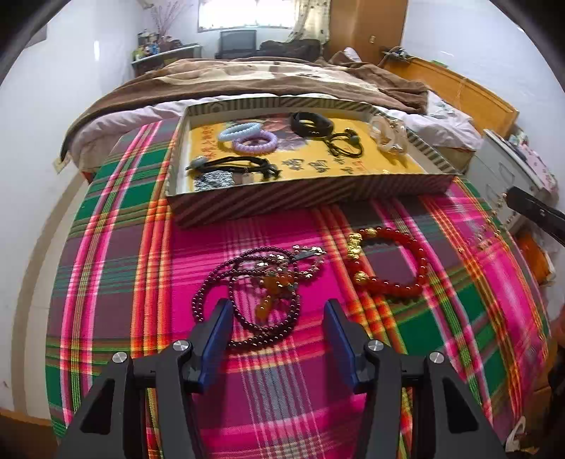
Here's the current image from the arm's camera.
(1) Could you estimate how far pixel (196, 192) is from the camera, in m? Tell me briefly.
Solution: The depth of pixel (196, 192) is 0.134 m.
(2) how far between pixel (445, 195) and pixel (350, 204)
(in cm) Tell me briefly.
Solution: Pixel (445, 195) and pixel (350, 204) sit about 16.6 cm from each other.
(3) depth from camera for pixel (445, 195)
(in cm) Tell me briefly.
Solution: The z-distance from the camera to pixel (445, 195) is 22.6 cm.
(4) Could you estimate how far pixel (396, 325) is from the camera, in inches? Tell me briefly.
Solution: The range from the camera to pixel (396, 325) is 4.9 in.
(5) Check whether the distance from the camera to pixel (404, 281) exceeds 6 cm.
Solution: Yes.
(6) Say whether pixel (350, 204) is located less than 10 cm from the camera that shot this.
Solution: No.
